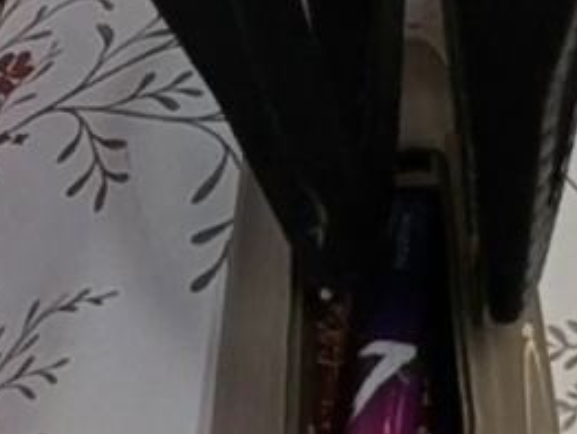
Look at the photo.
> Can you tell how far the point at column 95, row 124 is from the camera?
Around 16.8cm.
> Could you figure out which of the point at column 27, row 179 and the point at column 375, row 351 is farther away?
The point at column 27, row 179.
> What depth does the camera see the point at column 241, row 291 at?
Around 11.3cm.
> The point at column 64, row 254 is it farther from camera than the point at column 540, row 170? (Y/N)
Y.
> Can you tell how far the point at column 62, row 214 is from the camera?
Around 15.3cm.
